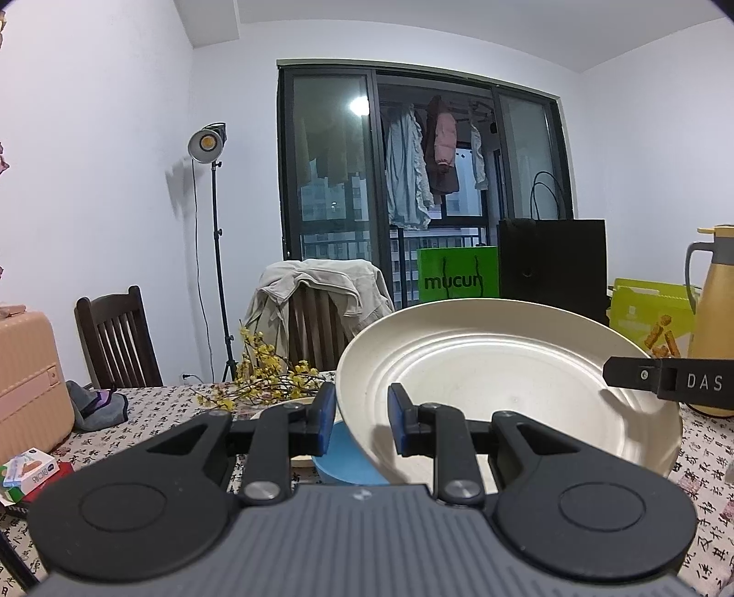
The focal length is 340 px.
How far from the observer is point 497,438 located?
8.7 centimetres

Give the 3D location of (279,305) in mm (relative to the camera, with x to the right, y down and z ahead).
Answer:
(-334, -2, 1331)

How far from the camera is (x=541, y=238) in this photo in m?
0.670

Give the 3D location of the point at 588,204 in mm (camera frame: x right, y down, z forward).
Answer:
(1994, -900, 2477)

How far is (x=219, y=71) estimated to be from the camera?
1.743 m

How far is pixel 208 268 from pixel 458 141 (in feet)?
8.248

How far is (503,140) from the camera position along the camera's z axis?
2.357 meters

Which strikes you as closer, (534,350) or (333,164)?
(534,350)

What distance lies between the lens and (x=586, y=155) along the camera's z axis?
2.421 m

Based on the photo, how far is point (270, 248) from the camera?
6.437ft

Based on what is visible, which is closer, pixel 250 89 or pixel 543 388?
pixel 543 388

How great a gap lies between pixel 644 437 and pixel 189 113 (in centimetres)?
241.7

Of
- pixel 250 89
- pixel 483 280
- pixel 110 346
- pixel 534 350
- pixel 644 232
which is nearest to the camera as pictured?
pixel 534 350

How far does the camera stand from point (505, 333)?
0.748 feet

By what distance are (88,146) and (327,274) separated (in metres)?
1.053

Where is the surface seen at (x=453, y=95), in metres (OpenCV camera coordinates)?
(0.836, -1.956, 2.688)

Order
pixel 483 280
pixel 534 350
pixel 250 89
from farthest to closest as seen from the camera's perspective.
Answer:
pixel 250 89 > pixel 483 280 > pixel 534 350

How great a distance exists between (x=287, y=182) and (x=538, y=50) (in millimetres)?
2506

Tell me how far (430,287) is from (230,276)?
146.6 centimetres

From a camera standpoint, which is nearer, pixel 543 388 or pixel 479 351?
pixel 543 388

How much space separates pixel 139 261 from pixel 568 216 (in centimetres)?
308.6

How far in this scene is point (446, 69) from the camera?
207.8 cm

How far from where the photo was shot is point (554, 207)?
255.6 cm
